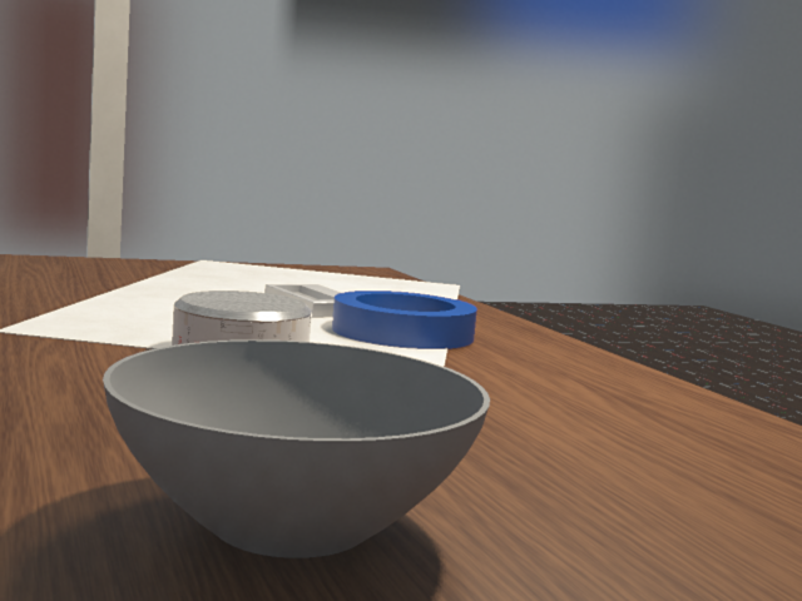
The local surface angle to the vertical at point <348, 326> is 0°.
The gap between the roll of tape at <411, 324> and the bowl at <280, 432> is 25.2 cm.
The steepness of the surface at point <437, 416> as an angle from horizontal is 61°.
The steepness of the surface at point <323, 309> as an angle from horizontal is 90°.
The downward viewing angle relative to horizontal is 9°.
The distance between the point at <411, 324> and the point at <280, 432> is 27.6 cm.
